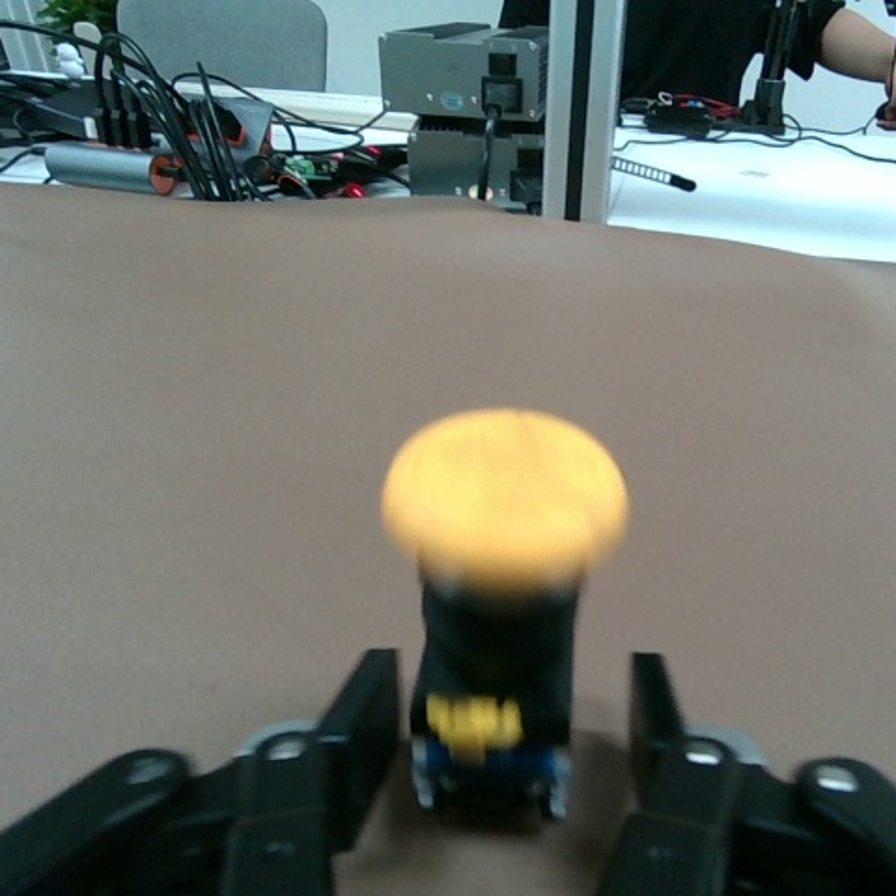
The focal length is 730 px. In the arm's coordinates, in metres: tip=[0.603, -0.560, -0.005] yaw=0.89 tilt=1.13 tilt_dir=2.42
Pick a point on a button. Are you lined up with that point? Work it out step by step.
Button: at (506, 495)
Where the gripper would land if it went straight down: (513, 729)
Offset right in the picture ≈ -0.002 m
Offset up in the picture ≈ -0.015 m, after correcting for the viewing angle (in raw pixels, the point is above the landing spot)
Picture right, in the arm's axes = (cos(yaw), sin(yaw)) = (cos(0.89), sin(0.89)) = (0.629, 0.777)
Picture up, in the arm's axes = (-sin(yaw), cos(yaw)) = (-0.777, 0.629)
Move = offset right × picture right + offset up × picture up = -0.002 × (0.629, 0.777) + (-0.015) × (-0.777, 0.629) = (0.010, -0.011) m
New position = tip + move = (0.603, -0.560) + (0.010, -0.011) = (0.613, -0.571) m
Length of the move = √(0.010² + (-0.011)²) = 0.015 m
Lined up (within 0.02 m)? 0.015 < 0.02, so yes
